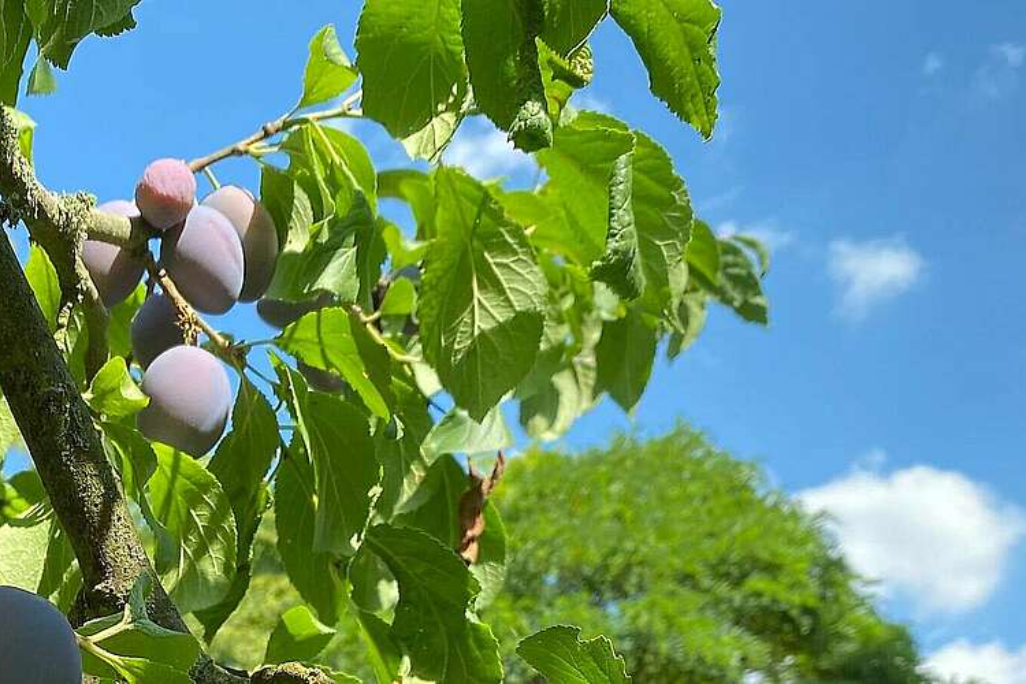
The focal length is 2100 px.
I'm about to grab the cluster of plum at (201, 275). How wide is it?
2.2 inches

What's the physical length of the green leaf at (478, 294)?
3.2 inches

How wide is the green leaf at (478, 294), so I know how far to open the claw?
1.7 inches

Using depth, how far is the green leaf at (478, 294) from the cluster of plum at (201, 275)?
3.9 inches

Measure longest side of the cluster of plum at (201, 275).
3.7 inches

